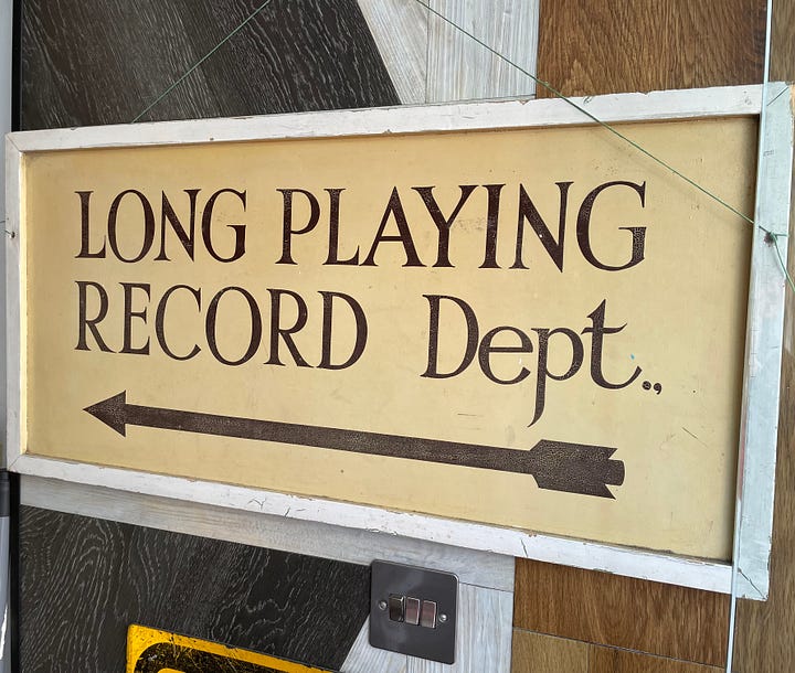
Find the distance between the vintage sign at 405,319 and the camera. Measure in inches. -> Somewhere near 35.3 in.
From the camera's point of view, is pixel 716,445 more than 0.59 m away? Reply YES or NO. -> YES
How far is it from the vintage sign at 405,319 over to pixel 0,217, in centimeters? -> That's roughly 49.4 cm.
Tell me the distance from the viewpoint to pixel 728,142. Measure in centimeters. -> Looks like 80.7 cm.
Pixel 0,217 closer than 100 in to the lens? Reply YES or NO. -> YES
